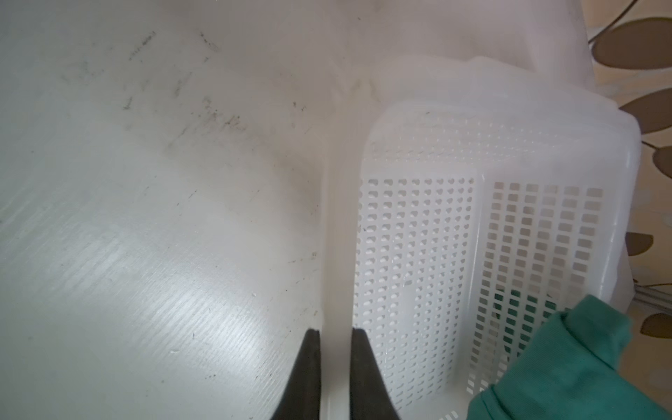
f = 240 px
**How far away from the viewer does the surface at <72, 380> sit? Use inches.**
5.5

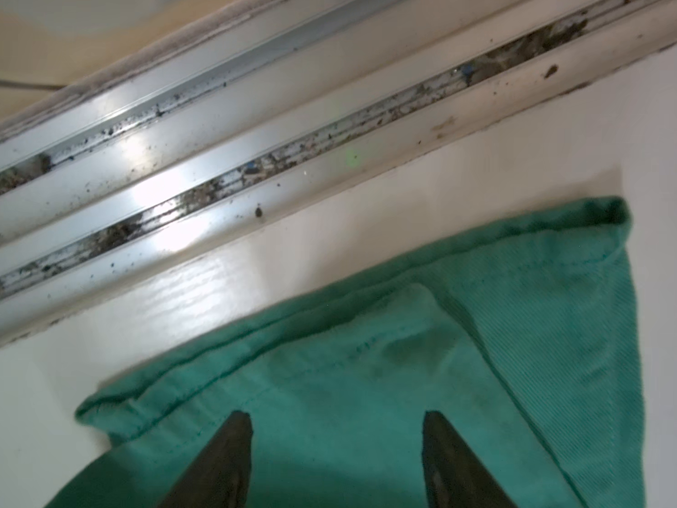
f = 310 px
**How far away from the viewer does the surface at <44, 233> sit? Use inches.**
4.9

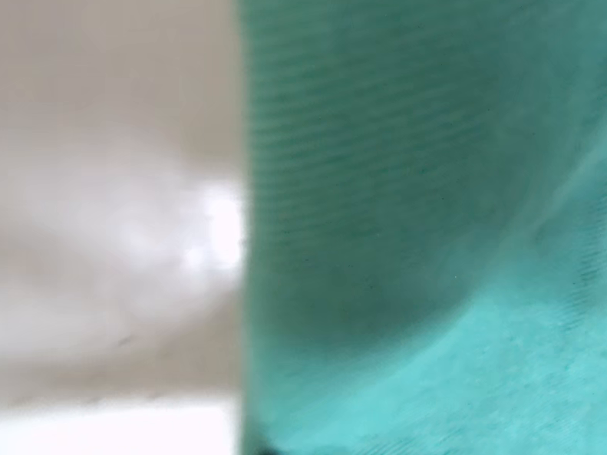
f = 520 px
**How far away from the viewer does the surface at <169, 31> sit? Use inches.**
2.9

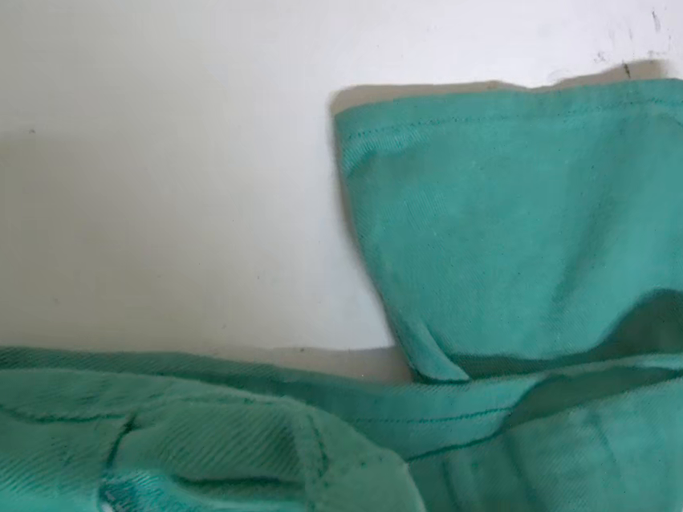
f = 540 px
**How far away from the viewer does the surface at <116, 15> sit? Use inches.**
8.6

